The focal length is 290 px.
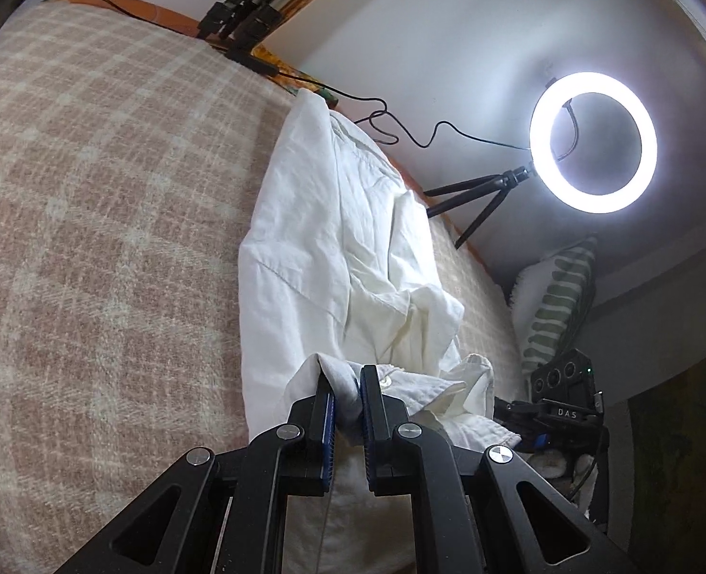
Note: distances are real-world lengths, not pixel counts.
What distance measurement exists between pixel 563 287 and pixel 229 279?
961mm

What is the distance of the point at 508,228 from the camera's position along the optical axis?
0.696m

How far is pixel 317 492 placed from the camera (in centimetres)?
6.4

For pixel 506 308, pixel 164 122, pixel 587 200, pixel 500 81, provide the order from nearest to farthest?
1. pixel 164 122
2. pixel 500 81
3. pixel 587 200
4. pixel 506 308

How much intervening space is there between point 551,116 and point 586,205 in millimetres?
181

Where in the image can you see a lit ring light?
(592, 143)

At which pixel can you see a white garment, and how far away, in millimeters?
[335,249], 185 millimeters

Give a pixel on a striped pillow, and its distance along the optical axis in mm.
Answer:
(555, 301), 770 mm

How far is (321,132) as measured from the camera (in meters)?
0.221

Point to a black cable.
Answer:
[406, 133]

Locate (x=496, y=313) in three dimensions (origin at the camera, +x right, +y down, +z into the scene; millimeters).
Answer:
(339, 61, 637)

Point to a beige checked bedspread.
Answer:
(91, 220)

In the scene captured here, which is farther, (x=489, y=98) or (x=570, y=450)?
(x=489, y=98)

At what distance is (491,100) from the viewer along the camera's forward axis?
0.379m

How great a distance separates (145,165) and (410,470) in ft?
0.612

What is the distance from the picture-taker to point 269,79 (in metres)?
0.270

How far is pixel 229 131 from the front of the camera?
188 mm

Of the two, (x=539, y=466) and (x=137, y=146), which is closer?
(x=137, y=146)

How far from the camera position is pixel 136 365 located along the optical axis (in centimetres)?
9.1

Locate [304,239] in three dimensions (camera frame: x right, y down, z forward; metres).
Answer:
(-0.029, -0.029, 0.174)

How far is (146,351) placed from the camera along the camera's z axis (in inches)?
3.84

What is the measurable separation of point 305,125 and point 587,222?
0.892 metres
